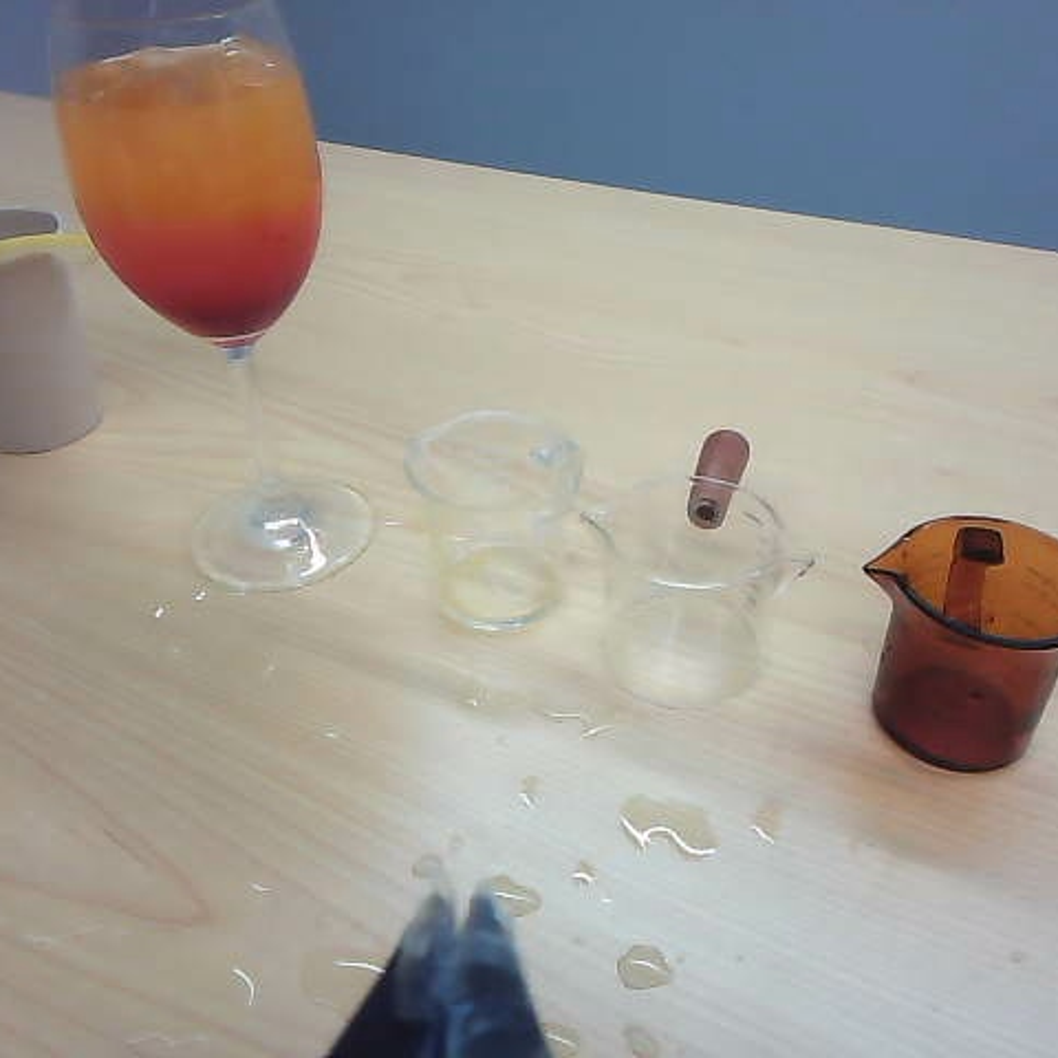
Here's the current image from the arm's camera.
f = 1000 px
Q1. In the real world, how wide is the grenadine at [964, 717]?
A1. around 6.4 cm

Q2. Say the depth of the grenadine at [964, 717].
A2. around 30.1 cm

